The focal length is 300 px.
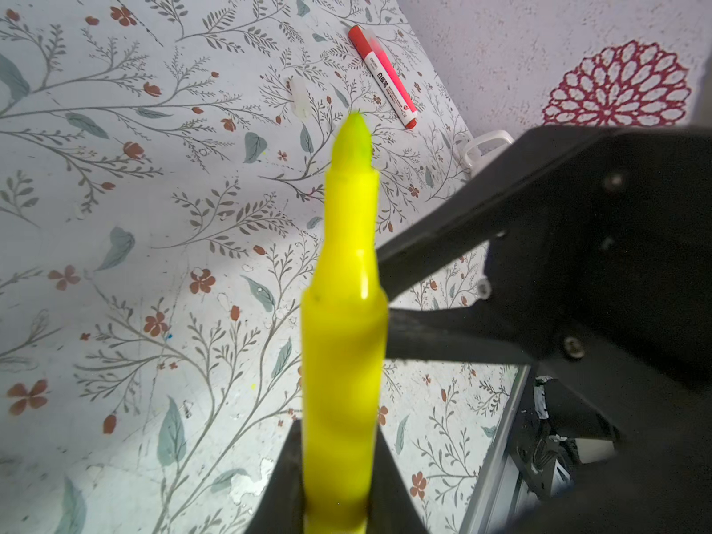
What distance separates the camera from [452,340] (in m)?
0.085

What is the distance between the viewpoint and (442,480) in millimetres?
270

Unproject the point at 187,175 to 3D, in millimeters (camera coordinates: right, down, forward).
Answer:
(-122, -62, 208)

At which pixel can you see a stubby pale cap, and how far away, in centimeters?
(298, 97), 30.6 centimeters

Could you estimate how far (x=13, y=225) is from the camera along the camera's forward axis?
0.469 ft

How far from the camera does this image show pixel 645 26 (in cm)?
43.9

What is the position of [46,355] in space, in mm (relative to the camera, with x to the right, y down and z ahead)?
(-152, 41, 138)

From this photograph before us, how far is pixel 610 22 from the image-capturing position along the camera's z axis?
0.454m

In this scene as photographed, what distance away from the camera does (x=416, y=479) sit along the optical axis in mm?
253

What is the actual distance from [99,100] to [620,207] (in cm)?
27.4

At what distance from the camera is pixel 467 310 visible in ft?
0.330

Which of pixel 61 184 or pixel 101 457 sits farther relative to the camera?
pixel 61 184

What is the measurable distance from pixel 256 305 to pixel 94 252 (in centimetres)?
9.8

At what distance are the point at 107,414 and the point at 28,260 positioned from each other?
0.277 ft

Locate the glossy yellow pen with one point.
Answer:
[344, 333]

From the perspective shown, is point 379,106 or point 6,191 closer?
point 6,191

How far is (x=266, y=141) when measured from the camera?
0.861 ft

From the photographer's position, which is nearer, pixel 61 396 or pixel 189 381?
pixel 61 396

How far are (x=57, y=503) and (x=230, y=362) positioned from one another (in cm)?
9.2
